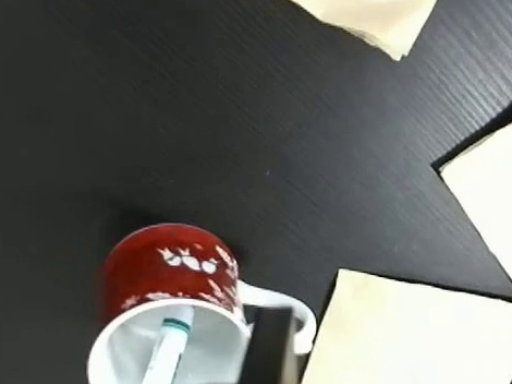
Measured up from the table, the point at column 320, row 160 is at 0 cm.
